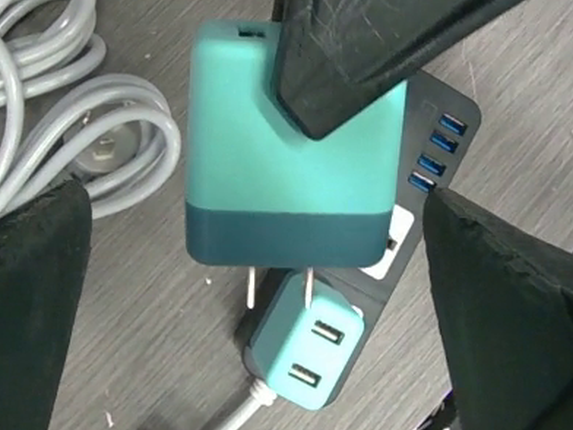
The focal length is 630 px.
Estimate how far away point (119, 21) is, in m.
0.305
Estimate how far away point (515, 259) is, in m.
0.095
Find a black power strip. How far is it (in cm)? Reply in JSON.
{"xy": [440, 111], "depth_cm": 29.3}
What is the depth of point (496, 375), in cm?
10.1
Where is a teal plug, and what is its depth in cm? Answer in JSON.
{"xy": [290, 202], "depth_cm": 11.7}
